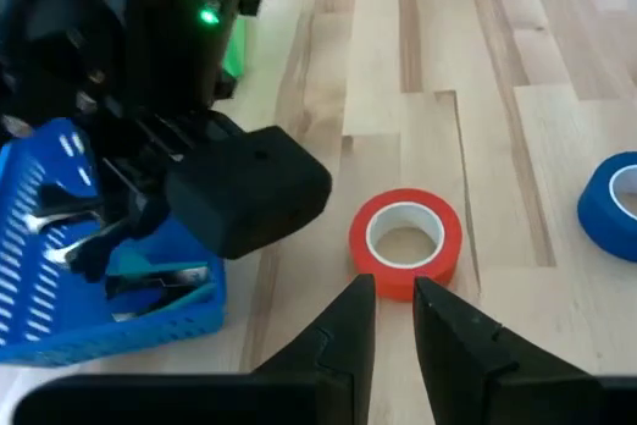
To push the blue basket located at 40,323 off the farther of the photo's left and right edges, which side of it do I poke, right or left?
left

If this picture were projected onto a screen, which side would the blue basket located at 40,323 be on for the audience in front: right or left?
left

